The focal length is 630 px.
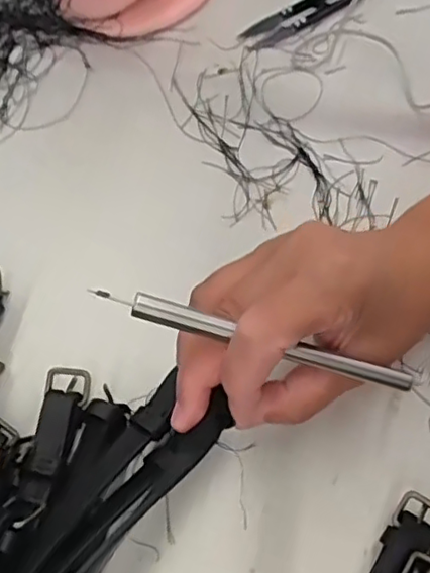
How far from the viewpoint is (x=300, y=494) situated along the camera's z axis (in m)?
0.299

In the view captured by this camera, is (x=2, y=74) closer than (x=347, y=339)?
No

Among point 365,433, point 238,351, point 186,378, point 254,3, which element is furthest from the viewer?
point 254,3

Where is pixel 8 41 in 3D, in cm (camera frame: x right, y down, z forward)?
(-13.2, -15.5, 43.5)

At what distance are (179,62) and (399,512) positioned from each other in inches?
12.11

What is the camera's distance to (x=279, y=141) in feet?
1.334

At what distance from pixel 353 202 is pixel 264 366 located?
0.178 m

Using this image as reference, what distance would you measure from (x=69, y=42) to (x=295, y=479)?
0.316 metres

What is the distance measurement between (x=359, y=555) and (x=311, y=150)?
0.793 ft

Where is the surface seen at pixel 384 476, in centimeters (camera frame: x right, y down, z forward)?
(8.5, 9.5, 30.3)

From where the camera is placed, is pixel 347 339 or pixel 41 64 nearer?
pixel 347 339

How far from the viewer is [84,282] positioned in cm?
36.6

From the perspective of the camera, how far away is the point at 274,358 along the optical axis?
23.7cm

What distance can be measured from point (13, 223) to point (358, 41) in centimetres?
25.0

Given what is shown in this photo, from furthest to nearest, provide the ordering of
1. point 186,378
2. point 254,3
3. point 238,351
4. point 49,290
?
1. point 254,3
2. point 49,290
3. point 186,378
4. point 238,351

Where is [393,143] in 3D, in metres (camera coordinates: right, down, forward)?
(0.111, -0.088, 0.398)

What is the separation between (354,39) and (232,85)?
9.0 cm

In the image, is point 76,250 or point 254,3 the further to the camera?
point 254,3

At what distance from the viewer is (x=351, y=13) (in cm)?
44.5

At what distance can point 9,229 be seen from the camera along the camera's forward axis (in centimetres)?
39.1

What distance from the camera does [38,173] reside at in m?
0.406

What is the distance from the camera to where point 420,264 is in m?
0.291

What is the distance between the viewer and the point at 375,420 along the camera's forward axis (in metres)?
0.317
